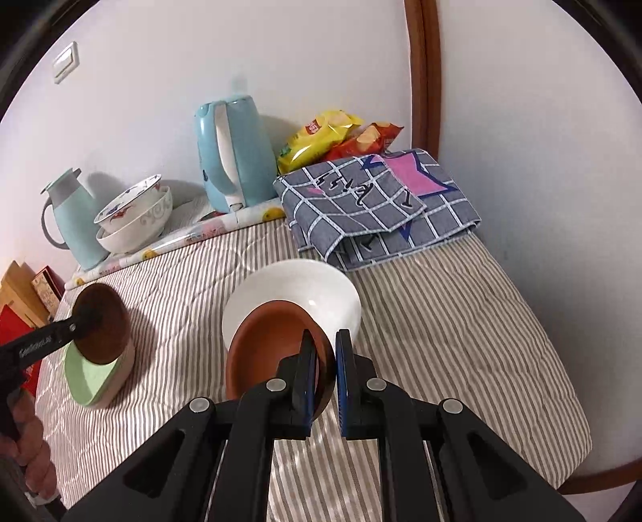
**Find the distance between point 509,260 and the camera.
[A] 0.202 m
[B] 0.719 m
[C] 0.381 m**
[C] 0.381 m

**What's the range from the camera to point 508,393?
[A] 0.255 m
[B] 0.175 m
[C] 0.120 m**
[B] 0.175 m

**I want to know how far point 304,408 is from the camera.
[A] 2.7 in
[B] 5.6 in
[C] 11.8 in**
[A] 2.7 in

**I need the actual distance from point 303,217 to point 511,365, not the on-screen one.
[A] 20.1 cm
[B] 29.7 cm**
[B] 29.7 cm

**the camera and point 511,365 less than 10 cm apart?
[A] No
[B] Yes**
[A] No

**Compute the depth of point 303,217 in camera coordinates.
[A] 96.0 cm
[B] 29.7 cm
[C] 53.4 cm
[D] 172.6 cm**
[B] 29.7 cm

